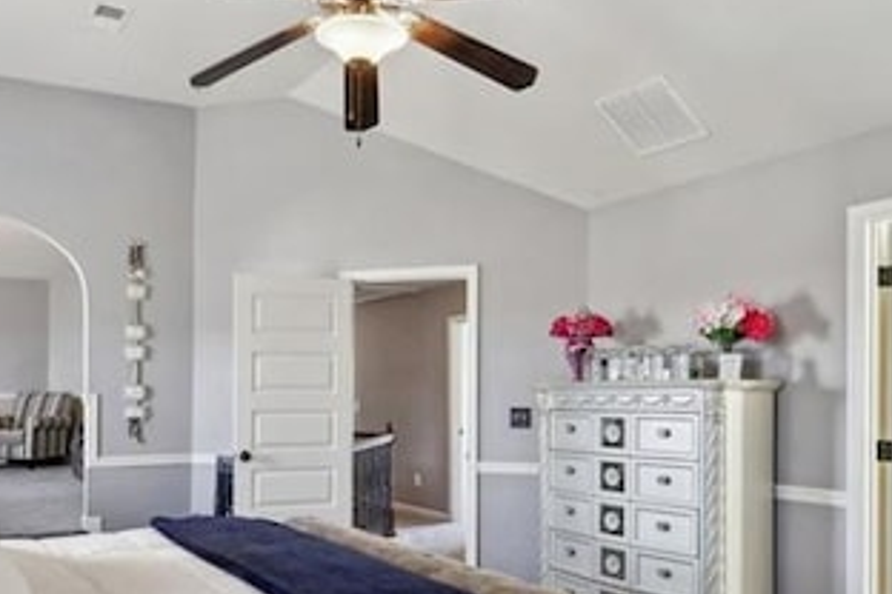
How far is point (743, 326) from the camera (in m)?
3.979
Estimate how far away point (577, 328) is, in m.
4.629
